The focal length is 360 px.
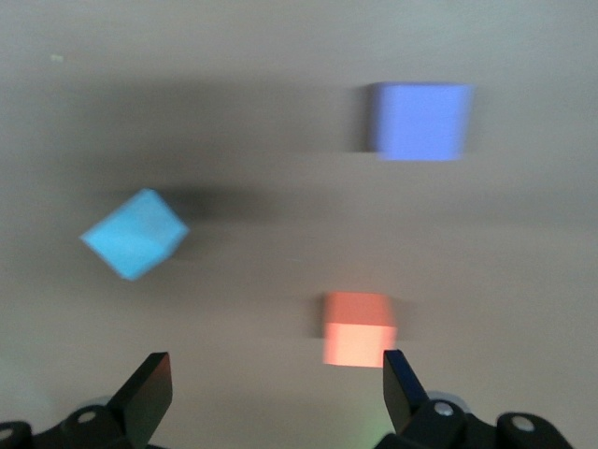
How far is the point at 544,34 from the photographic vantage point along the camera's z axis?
311 mm

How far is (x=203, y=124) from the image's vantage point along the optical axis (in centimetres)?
36.3

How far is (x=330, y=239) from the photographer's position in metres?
0.410

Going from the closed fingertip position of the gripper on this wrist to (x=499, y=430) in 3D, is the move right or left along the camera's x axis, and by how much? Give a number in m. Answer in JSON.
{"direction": "right", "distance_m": 0.065}

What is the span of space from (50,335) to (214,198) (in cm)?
33.0

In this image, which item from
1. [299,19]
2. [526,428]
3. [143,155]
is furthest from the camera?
[143,155]

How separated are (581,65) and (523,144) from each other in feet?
0.255

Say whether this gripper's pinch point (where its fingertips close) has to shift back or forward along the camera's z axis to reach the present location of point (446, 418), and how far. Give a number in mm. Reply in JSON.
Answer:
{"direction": "back", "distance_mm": 64}

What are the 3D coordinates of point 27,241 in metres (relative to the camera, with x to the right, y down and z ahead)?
(-0.333, 0.019, 0.435)

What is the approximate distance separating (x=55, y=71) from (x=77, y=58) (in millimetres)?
27

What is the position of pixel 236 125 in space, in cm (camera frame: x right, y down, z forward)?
(-6.4, -10.0, 36.1)

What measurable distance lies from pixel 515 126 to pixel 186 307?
42.4cm

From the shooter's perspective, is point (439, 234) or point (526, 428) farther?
point (439, 234)

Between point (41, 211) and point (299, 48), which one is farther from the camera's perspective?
point (41, 211)

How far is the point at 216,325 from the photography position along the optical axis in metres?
0.475

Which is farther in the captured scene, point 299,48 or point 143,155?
point 143,155

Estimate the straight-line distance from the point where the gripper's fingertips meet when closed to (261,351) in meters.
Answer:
0.346

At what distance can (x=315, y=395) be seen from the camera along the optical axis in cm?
52.0

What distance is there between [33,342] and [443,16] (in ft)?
2.106

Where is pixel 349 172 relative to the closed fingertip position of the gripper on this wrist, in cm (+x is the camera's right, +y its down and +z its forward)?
(6.1, -11.5, 21.1)

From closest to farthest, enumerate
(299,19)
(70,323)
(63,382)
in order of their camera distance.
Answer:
(299,19), (70,323), (63,382)

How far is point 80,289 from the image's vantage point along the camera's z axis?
462 mm

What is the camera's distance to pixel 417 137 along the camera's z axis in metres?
0.298

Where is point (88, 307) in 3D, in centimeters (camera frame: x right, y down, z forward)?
(-28.2, 10.7, 47.4)

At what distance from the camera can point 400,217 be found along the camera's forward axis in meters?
0.393

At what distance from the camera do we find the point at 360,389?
1.672 feet

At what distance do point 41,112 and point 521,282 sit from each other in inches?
21.91
